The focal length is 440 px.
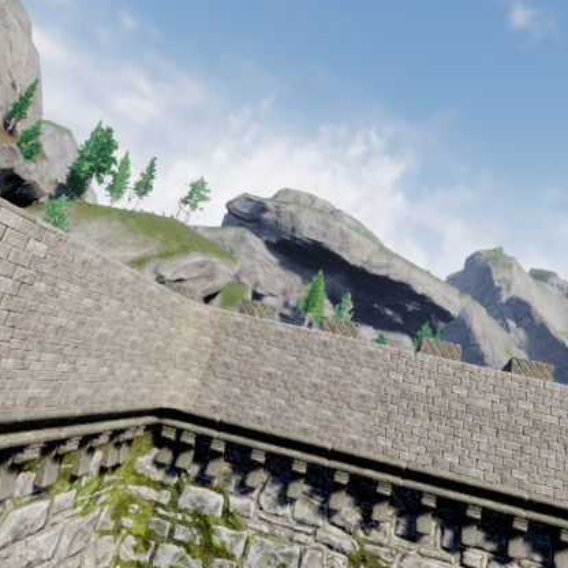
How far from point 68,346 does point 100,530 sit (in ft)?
18.5

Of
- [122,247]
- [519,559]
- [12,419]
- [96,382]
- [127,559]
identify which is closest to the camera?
[12,419]

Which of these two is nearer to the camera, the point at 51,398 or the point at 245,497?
the point at 51,398

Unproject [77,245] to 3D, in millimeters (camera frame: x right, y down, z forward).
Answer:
(-3012, -604, 6816)

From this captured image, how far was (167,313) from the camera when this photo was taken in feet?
33.5

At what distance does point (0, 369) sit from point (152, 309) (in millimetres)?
3585

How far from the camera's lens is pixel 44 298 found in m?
6.46

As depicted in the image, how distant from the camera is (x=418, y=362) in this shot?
1043 centimetres

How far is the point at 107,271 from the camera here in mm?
7679

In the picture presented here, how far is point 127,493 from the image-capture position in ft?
36.4

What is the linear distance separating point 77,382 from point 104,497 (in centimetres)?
424

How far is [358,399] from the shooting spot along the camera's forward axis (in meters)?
10.5

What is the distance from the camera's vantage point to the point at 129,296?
852 centimetres

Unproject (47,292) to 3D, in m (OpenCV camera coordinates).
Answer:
(-3.24, 0.09, 6.48)

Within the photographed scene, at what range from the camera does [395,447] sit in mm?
10108

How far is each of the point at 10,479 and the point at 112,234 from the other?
46301 millimetres

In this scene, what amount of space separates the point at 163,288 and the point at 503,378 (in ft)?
26.4

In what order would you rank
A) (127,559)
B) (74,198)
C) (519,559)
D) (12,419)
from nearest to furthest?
(12,419) → (519,559) → (127,559) → (74,198)

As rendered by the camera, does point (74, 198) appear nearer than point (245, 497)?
No

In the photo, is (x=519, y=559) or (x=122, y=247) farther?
(x=122, y=247)

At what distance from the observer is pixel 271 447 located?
35.0 ft

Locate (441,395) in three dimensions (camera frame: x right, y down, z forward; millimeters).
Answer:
(3767, 2604, 10180)

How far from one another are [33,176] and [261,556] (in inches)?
1890
